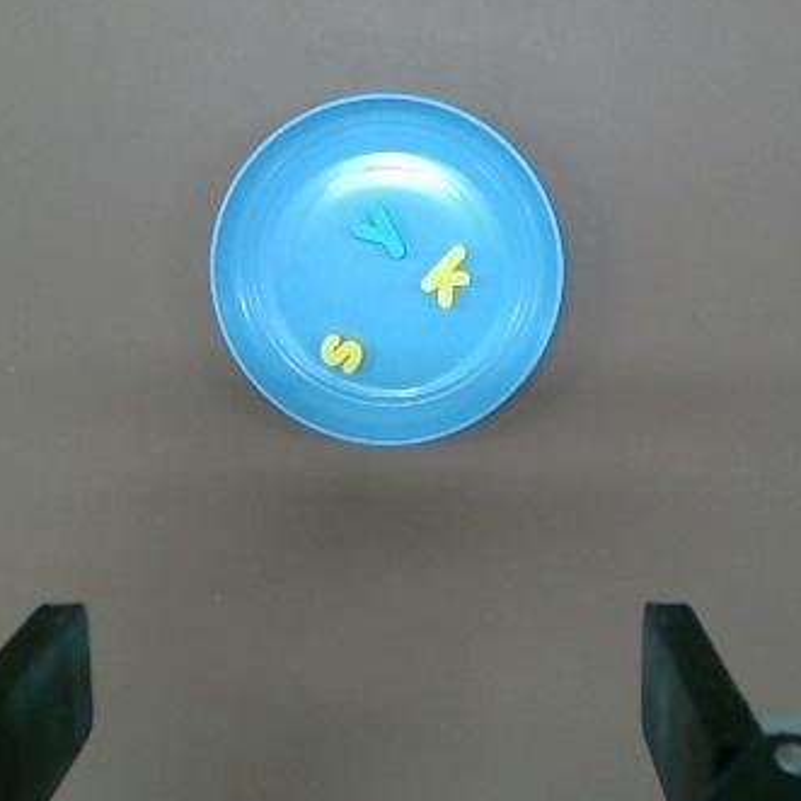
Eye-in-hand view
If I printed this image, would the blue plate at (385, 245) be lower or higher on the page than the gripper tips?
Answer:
Higher.
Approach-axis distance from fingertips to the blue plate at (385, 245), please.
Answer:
38.0cm forward.
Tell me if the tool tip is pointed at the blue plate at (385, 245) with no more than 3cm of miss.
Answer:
No
